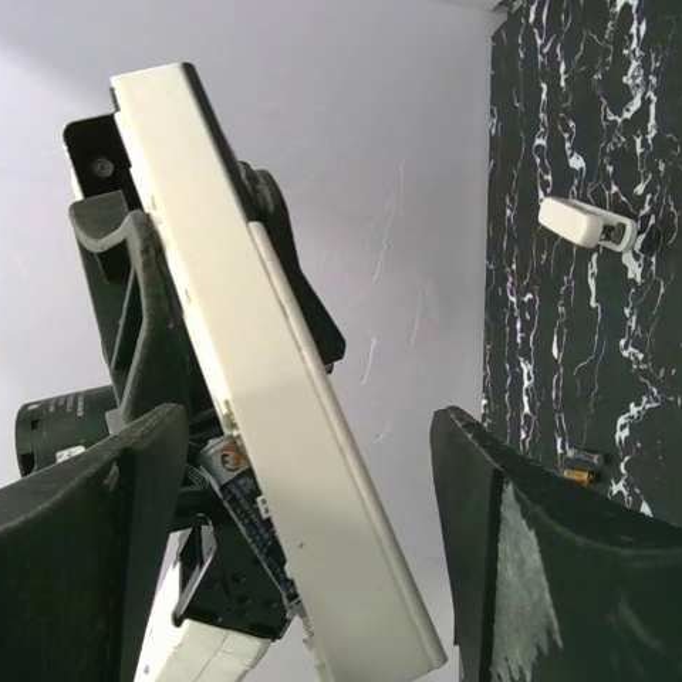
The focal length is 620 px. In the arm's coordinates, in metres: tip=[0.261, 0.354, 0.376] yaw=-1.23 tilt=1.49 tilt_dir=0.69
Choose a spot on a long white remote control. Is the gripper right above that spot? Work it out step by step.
Long white remote control: pixel (262, 384)
Going straight down, the gripper lands: right of the image
Offset right in the image ≈ 0.022 m (as if seen from straight overhead; perspective puts the point's pixel left of the landing spot)
Offset up in the image ≈ 0.003 m
Image right, in the arm's axes = (cos(yaw), sin(yaw)) = (cos(-1.23), sin(-1.23)) = (0.334, -0.942)
Image up, in the arm's axes = (-sin(yaw), cos(yaw)) = (0.942, 0.334)
Move = offset right × image right + offset up × image up = 0.022 × (0.334, -0.942) + 0.003 × (0.942, 0.334) = (0.010, -0.020) m
Target = tip + move = (0.261, 0.354) + (0.010, -0.020) = (0.271, 0.334) m
Length of the move = √(0.010² + (-0.020)²) = 0.022 m
Lined up (within 0.02 m)? 0.022 ≥ 0.02, so no
